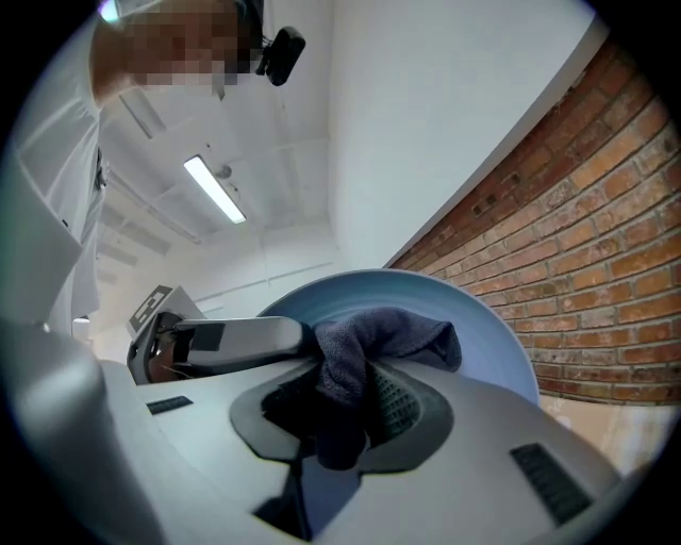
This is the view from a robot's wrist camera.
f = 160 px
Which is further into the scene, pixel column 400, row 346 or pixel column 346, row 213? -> Pixel column 346, row 213.
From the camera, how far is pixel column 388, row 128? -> Around 0.66 m.
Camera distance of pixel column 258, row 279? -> Around 3.06 m.
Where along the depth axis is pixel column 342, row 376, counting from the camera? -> Around 0.08 m.
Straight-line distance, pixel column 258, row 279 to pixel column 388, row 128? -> Around 3.23 m.
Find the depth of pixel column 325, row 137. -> Around 1.85 m.
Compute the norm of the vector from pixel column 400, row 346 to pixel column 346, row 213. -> Around 2.10 m.
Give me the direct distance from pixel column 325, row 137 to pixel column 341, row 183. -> Around 0.77 m.
